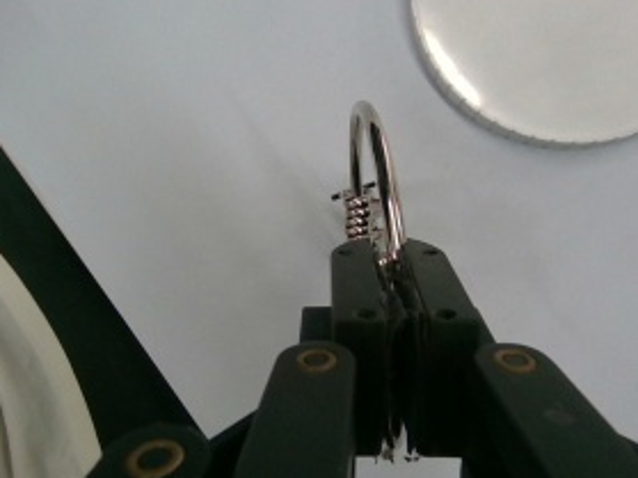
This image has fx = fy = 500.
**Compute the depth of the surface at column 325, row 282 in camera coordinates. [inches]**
I'd say 11.1 in.

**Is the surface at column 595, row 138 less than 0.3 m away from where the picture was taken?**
Yes

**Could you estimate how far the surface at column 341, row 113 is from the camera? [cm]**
I'd say 27.7 cm.

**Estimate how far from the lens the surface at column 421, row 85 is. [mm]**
About 269 mm.

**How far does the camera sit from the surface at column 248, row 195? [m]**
I'd estimate 0.288 m.

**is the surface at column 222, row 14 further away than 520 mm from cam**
No

